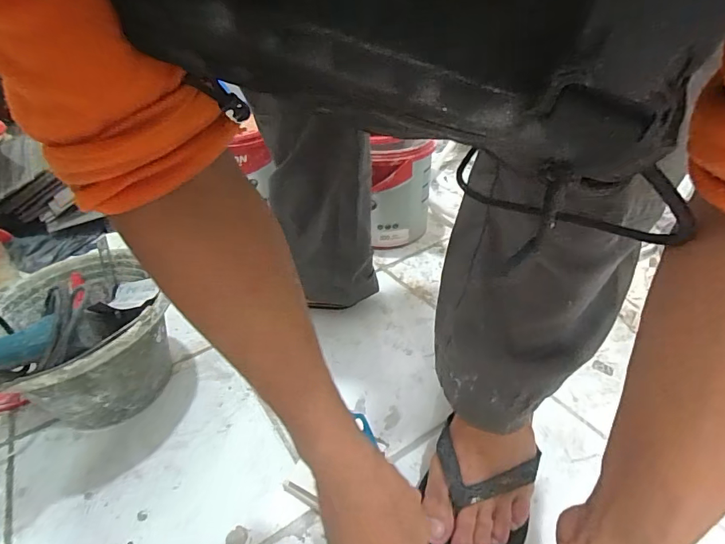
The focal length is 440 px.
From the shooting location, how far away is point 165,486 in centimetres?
48.0

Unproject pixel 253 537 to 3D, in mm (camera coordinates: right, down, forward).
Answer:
(-113, 270, 436)

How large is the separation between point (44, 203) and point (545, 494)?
102.3 cm

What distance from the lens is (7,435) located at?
53.3cm

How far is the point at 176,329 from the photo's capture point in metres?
0.684

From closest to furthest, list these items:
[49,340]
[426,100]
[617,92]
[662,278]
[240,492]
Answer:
[617,92]
[426,100]
[662,278]
[49,340]
[240,492]

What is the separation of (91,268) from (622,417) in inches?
25.21

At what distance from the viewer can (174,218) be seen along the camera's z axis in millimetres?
259

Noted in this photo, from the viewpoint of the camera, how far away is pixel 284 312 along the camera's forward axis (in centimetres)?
28.2

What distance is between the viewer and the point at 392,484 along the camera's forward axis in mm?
308

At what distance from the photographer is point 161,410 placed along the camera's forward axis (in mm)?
562

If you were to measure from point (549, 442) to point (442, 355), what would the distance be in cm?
15.8

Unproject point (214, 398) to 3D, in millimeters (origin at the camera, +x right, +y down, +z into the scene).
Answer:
(-201, 171, 573)

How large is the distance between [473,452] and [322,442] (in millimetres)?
213

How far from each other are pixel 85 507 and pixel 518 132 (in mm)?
565

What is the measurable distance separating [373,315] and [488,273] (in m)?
0.296

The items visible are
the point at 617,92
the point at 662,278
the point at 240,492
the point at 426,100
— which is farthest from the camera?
the point at 240,492

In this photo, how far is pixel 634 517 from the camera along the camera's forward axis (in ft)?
0.837

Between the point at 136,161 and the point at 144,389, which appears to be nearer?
the point at 136,161

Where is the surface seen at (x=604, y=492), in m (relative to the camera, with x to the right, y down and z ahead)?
(0.148, 0.137, 0.284)

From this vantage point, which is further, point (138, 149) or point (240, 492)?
point (240, 492)

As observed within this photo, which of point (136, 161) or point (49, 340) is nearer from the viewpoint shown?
point (136, 161)

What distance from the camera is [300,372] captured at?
11.18 inches
